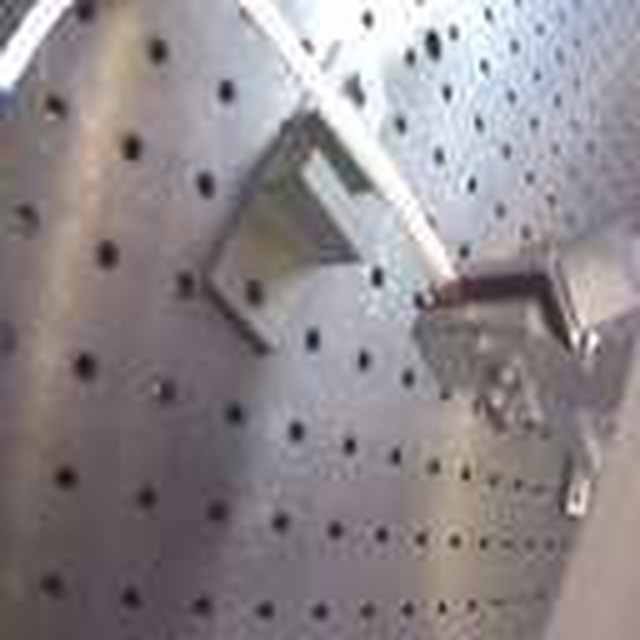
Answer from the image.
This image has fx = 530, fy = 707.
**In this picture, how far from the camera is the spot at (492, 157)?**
9.6 inches

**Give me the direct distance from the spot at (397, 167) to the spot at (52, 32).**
5.2 inches

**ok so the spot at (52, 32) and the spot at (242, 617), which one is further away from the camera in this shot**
The spot at (242, 617)

